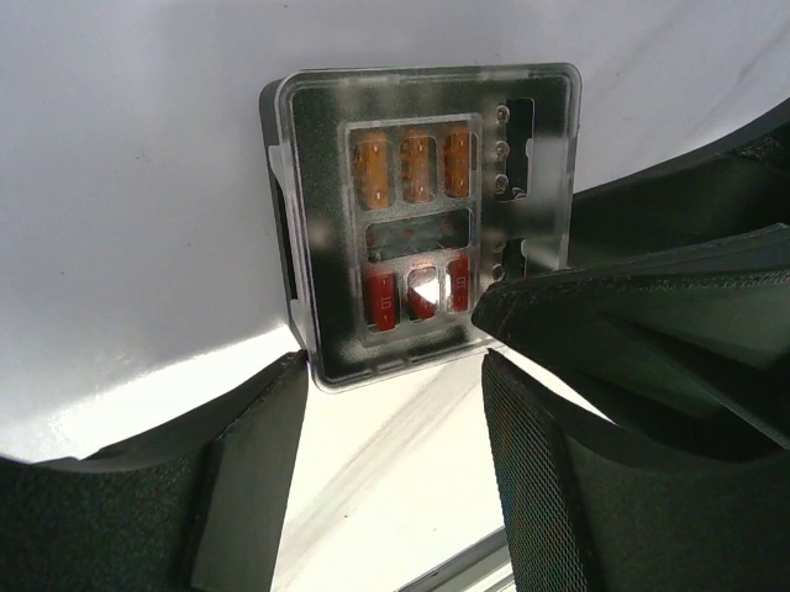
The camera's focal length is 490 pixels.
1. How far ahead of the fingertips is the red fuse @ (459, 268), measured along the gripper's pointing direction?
15 mm
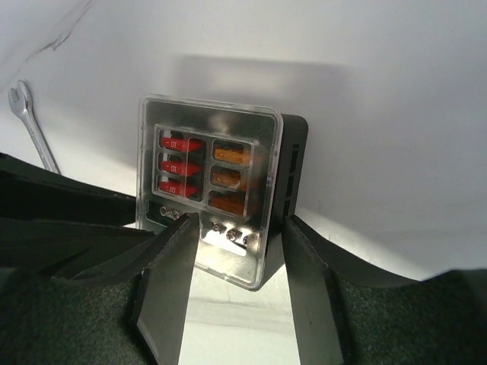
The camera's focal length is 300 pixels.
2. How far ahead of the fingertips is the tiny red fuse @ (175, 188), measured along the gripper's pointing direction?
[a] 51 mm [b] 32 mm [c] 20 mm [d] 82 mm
[c] 20 mm
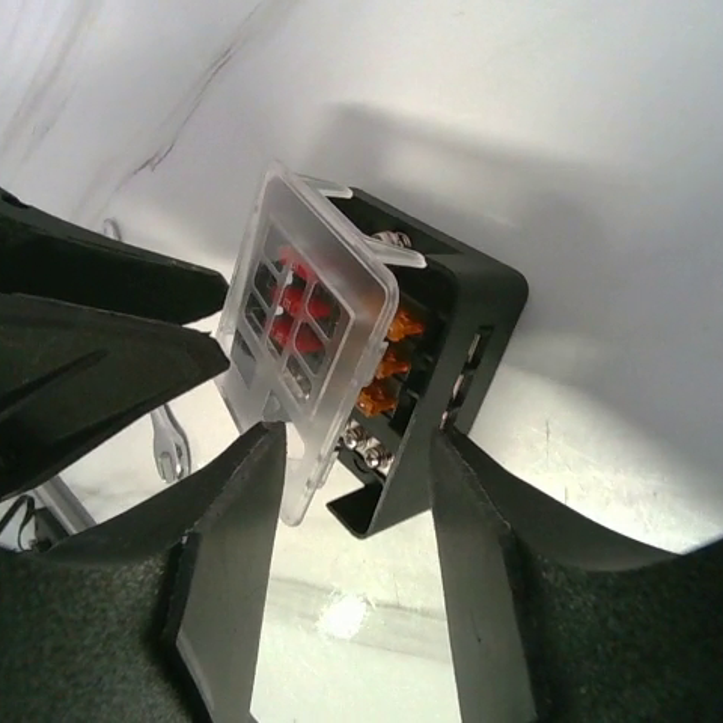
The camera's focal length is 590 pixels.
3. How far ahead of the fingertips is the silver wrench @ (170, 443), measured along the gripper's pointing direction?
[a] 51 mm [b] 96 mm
[b] 96 mm
